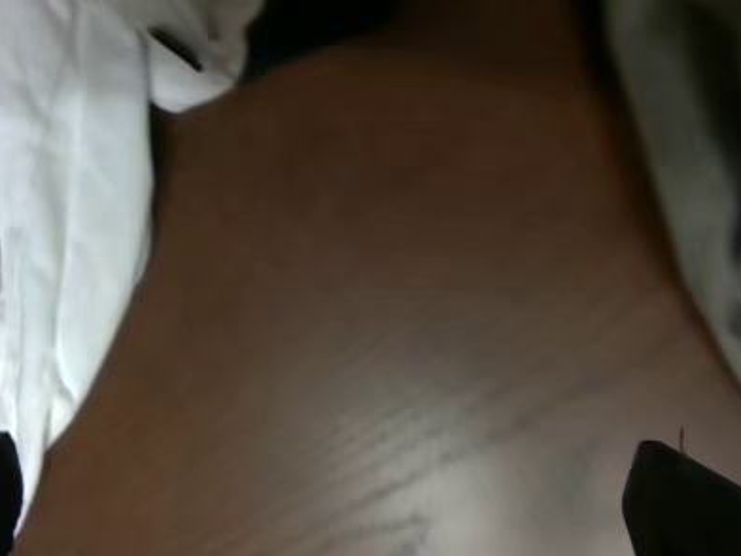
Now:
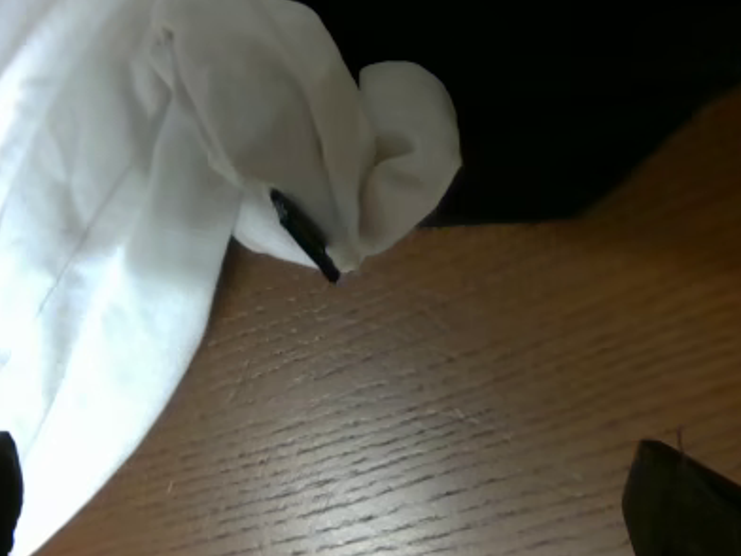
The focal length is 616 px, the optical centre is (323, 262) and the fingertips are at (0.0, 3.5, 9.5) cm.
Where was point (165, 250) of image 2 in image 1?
[102, 117]
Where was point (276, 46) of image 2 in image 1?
out of view
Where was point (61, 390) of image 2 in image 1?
[66, 251]
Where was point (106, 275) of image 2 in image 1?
[69, 148]
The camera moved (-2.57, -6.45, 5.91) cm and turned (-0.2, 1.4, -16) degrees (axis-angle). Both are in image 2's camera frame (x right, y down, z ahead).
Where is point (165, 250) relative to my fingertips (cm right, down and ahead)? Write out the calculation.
In image 1: (102, 117)
Lens distortion: small
Corrected for the turn = (102, 117) rotated by (0.2, -1.4, 16) degrees = (134, 56)
Parallax in y = 56 − 250 = -194 px
Pixels from centre = 56 − 262 = -206 px
Depth = (focal length × move down − pixels from centre × move ahead) ÷ parallax = (616 × (-6.45) − (-206) × 5.91) ÷ (-194) = (-3973.2 − (-1217.46)) ÷ (-194) = -2755.74 ÷ (-194) = 14.2 cm
Right of the camera = (x − centre x) × depth ÷ focal length = (165 − 323) × 14.2 ÷ 616 = -3.6 cm
Down from the camera = (y − centre y) × depth ÷ focal length = (250 − 262) × 14.2 ÷ 616 = -0.3 cm
Offset = (right, down, depth) − fingertips = (-3.6, -0.3, 14.2) − (0.0, 3.5, 9.5) = (-3.6, -3.8, 4.7) cm
If I closed now, would that point be between the fingertips? no
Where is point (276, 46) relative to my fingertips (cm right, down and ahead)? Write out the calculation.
In image 1: out of view, so can't triangulate
Depth by eye ≈ 10.6 cm
Right of the camera = (x − centre x) × depth ÷ focal length = (276 − 323) × 10.6 ÷ 616 = -0.8 cm
Down from the camera = (y − centre y) × depth ÷ focal length = (46 − 262) × 10.6 ÷ 616 = -3.7 cm
Offset = (right, down, depth) − fingertips = (-0.8, -3.7, 10.6) − (0.0, 3.5, 9.5) = (-0.8, -7.2, 1.1) cm
If I closed now, would that point be between the fingertips? no
